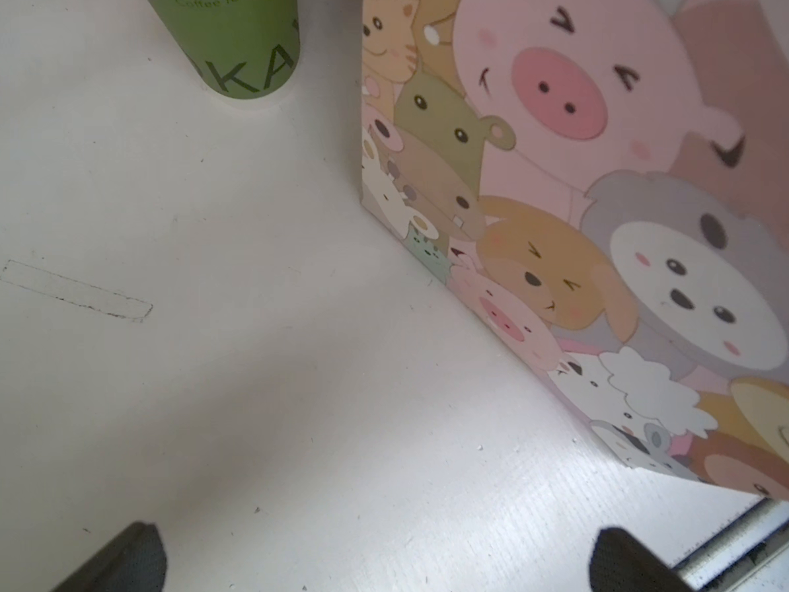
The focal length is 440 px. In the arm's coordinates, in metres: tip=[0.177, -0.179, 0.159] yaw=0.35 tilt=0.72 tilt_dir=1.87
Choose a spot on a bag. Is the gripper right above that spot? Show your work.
Bag: at (638, 215)
Where the gripper would land: (361, 476)
Offset right in the picture ≈ 0.068 m
Offset up in the picture ≈ 0.073 m
Picture right, in the arm's axes = (cos(yaw), sin(yaw)) = (cos(0.35), sin(0.35)) = (0.939, 0.343)
Picture up, in the arm's axes = (-sin(yaw), cos(yaw)) = (-0.343, 0.939)
Move = offset right · picture right + offset up · picture up = 0.068 · (0.939, 0.343) + 0.073 · (-0.343, 0.939) = (0.039, 0.092) m
Goal = tip + move = (0.177, -0.179) + (0.039, 0.092) = (0.216, -0.087) m
Length of the move = √(0.039² + 0.092²) = 0.100 m
Lined up (within 0.02 m)? 0.100 ≥ 0.02, so no
